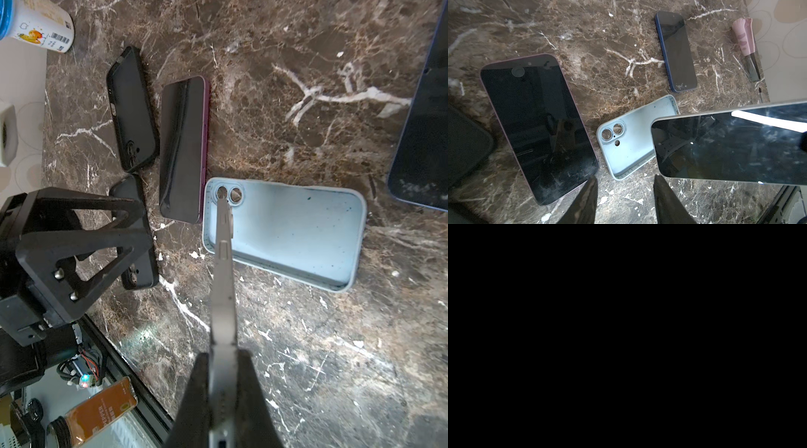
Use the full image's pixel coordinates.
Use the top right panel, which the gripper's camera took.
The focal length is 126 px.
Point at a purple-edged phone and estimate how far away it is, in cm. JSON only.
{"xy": [535, 124], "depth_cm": 13.4}
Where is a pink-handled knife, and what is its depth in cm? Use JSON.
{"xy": [745, 42], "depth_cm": 35.7}
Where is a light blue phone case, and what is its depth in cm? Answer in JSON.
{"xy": [634, 143], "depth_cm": 18.9}
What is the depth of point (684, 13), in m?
0.280
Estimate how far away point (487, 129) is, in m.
0.123
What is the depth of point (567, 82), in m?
0.160
